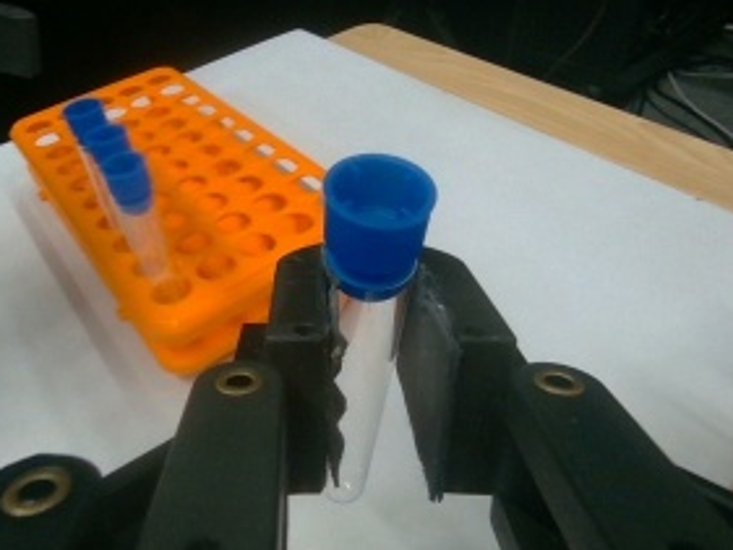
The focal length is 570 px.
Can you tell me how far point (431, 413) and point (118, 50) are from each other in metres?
1.079

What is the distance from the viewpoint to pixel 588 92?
5.085 feet

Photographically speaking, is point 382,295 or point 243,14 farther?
point 243,14

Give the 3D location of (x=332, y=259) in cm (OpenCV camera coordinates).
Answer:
(-0.5, -0.2, 8.0)

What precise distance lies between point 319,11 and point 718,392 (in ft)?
4.402

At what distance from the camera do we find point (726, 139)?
1.533m

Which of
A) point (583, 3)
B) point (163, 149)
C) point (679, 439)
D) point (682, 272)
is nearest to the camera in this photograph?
point (679, 439)

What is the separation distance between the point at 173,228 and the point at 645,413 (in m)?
0.232

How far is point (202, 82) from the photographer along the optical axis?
493 millimetres

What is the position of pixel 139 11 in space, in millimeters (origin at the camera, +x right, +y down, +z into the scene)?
(-408, -474, 972)

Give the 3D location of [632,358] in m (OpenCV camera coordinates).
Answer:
(0.119, 0.038, 0.270)

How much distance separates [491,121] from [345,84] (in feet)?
0.428

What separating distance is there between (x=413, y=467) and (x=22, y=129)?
32.1 cm

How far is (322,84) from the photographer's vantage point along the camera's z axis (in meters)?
0.479

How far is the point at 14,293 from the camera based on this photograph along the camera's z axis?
1.012 feet

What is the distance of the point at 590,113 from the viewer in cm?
46.3

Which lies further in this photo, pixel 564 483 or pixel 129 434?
pixel 129 434

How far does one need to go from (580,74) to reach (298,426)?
1628mm

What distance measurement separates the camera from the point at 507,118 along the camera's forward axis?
18.26 inches

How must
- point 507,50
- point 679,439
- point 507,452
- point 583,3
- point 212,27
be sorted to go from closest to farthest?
point 507,452 → point 679,439 → point 212,27 → point 583,3 → point 507,50

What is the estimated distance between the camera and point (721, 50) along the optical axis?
182.9cm

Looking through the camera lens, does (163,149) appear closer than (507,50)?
Yes

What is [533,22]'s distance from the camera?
4.702ft
